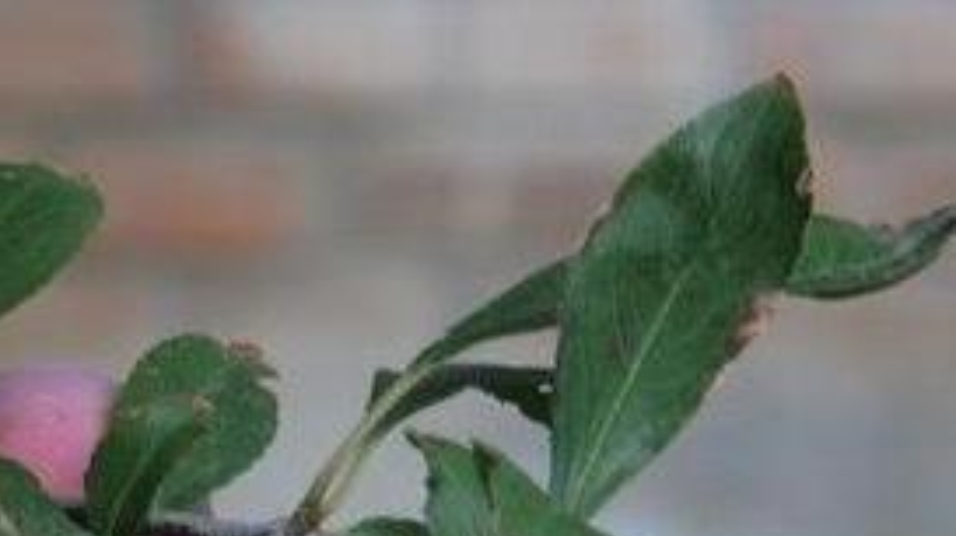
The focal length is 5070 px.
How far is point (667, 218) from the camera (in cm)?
59.8
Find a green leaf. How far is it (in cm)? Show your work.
Pixel: (674, 285)
Edge pixels: (562, 502), (782, 78)
Apparent size = √((782 − 562)² + (502 − 78)²) = 478 px
True size ≈ 5.7 cm
Distance = focal length × true size ÷ apparent size = 5070 × 5.7 ÷ 478 = 60.5 cm
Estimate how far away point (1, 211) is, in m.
0.645
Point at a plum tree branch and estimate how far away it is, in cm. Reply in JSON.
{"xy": [162, 527], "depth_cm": 59.5}
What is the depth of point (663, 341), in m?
0.602
